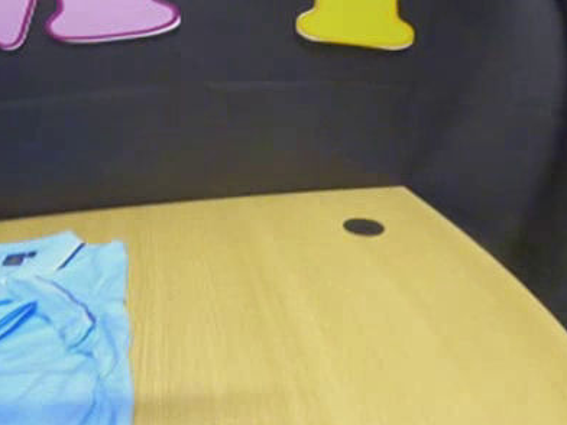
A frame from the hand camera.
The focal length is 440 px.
Q: Distance of the shirt at (2, 412) from the lens?
[A] 27.1 centimetres
[B] 59.5 centimetres
[C] 40.1 centimetres
A: A
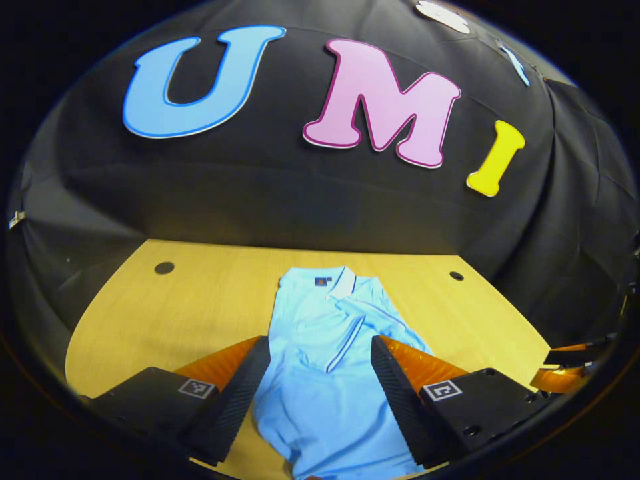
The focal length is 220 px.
Q: Distance of the spot at pixel (220, 370) from the lens?
[A] 1.0 centimetres
[B] 2.0 centimetres
[C] 4.1 centimetres
[D] 8.3 centimetres
A: D
